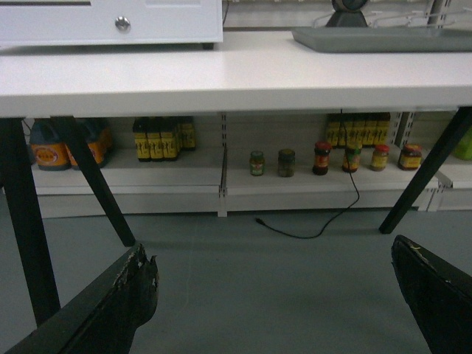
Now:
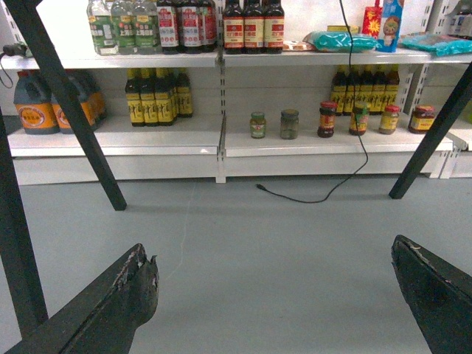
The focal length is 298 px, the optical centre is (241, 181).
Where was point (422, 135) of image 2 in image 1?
[412, 171]
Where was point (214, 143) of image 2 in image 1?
[216, 182]
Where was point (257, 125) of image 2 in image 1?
[256, 164]
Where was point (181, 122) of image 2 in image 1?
[184, 157]
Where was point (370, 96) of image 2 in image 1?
[363, 130]
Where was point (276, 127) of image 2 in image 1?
[274, 163]
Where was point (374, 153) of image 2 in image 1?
[365, 191]
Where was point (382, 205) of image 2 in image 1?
[372, 240]
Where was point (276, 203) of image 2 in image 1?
[274, 238]
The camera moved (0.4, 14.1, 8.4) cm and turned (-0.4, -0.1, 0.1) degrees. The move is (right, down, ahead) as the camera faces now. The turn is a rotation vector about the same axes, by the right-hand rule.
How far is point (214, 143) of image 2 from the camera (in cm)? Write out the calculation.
Same point in image 1: (216, 182)
Lens distortion: small
Corrected for the turn = (216, 182) rotated by (0.4, 0.1, -0.1) degrees = (217, 180)
Parallax in y = 180 − 143 = 37 px
Pixels from centre = 180 − 181 = -1 px
Depth = (focal length × move down − pixels from centre × move ahead) ÷ parallax = (298 × 14.1 − (-1) × 8.4) ÷ 37 = (4201.8 − (-8.4)) ÷ 37 = 4210.2 ÷ 37 = 113.8 cm
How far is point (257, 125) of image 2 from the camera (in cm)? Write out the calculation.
Same point in image 1: (256, 164)
Lens distortion: small
Corrected for the turn = (256, 164) rotated by (0.4, 0.1, -0.1) degrees = (256, 162)
Parallax in y = 162 − 125 = 37 px
Pixels from centre = 162 − 181 = -19 px
Depth = (focal length × move down − pixels from centre × move ahead) ÷ parallax = (298 × 14.1 − (-19) × 8.4) ÷ 37 = (4201.8 − (-159.6)) ÷ 37 = 4361.4 ÷ 37 = 117.9 cm
